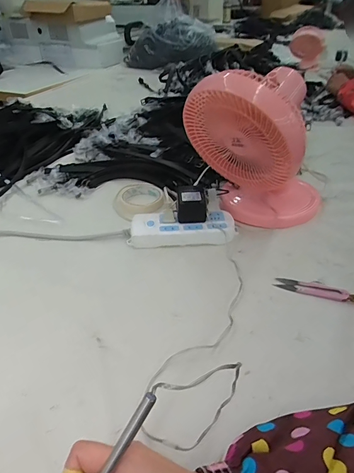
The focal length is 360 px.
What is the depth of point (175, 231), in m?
0.64
